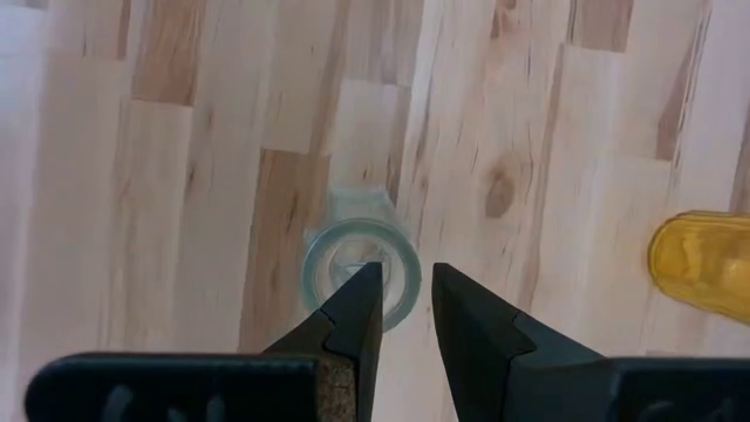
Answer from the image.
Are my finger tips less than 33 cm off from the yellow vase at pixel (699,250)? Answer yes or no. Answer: yes
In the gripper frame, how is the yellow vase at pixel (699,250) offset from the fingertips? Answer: right: 17.5 cm / down: 3.8 cm / forward: 10.0 cm
